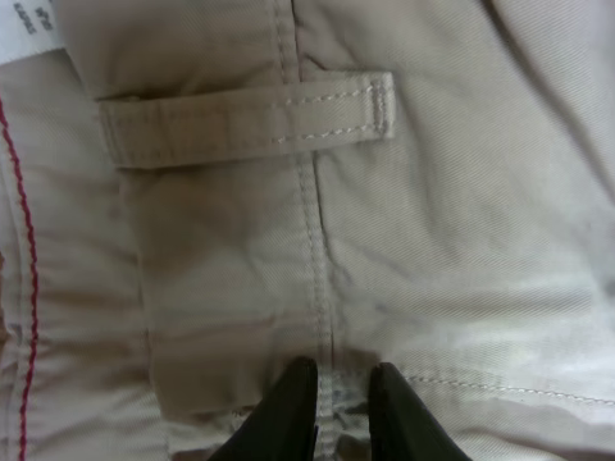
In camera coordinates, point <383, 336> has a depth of 9 cm.
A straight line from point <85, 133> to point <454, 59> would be 8 cm long.
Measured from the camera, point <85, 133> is 9 cm away.
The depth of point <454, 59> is 8 cm.
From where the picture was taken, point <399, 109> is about 9 cm away.
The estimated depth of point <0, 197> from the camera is 9 cm.
